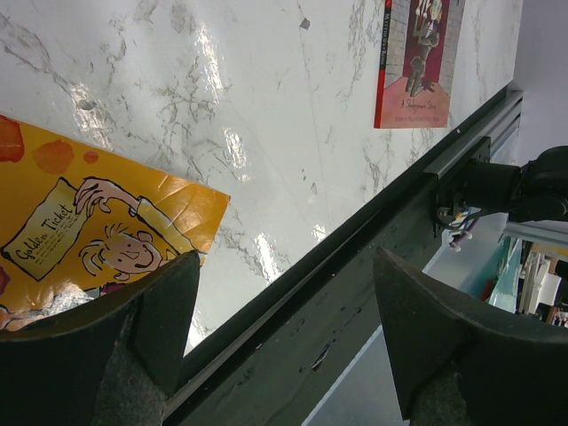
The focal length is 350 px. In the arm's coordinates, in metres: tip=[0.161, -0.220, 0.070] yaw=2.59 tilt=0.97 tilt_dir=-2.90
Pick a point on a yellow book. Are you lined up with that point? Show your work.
Yellow book: at (93, 219)
Where the gripper would land, going straight down: (203, 228)
Offset right in the picture ≈ -0.062 m
Offset up in the picture ≈ 0.022 m
Picture right, in the arm's axes = (cos(yaw), sin(yaw)) = (cos(2.59), sin(2.59)) = (-0.852, 0.524)
Picture up, in the arm's axes = (-sin(yaw), cos(yaw)) = (-0.524, -0.852)
Move = offset right × picture right + offset up × picture up = -0.062 × (-0.852, 0.524) + 0.022 × (-0.524, -0.852) = (0.041, -0.051) m
Goal = tip + move = (0.161, -0.220) + (0.041, -0.051) = (0.202, -0.271) m
Distance to move = √(0.041² + (-0.051)²) = 0.065 m
Lined up (within 0.02 m)? 0.065 ≥ 0.02, so no
